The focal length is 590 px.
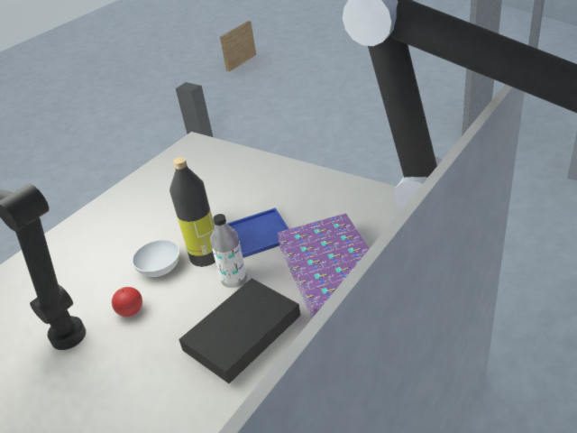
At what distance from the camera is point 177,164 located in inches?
55.84

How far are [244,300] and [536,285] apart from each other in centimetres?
145.2

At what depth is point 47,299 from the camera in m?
1.303

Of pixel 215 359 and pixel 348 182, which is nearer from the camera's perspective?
pixel 215 359

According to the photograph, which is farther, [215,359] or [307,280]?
[307,280]

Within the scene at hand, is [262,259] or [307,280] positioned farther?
[262,259]

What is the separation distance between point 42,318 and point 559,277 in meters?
1.947

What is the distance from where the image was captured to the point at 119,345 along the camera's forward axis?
1.393 meters

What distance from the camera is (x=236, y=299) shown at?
4.623 feet

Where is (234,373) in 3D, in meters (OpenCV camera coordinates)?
(-0.116, 0.338, 1.267)

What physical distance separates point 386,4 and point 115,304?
0.920m

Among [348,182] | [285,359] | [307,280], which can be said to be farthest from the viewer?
[348,182]

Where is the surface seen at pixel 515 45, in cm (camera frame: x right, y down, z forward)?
(43.9, -33.1, 113.5)

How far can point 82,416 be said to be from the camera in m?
1.244

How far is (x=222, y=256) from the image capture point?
1.438 m

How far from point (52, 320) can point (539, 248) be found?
6.545ft

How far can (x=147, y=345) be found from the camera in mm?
1380

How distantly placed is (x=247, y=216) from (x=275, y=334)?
470mm

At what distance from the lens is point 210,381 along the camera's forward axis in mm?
1277

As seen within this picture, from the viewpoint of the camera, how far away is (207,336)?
52.22 inches

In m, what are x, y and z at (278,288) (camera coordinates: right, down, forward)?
(-0.026, 0.181, 1.481)

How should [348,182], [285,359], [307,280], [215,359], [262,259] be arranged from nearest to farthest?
[285,359], [215,359], [307,280], [262,259], [348,182]

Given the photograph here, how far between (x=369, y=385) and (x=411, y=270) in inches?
8.59
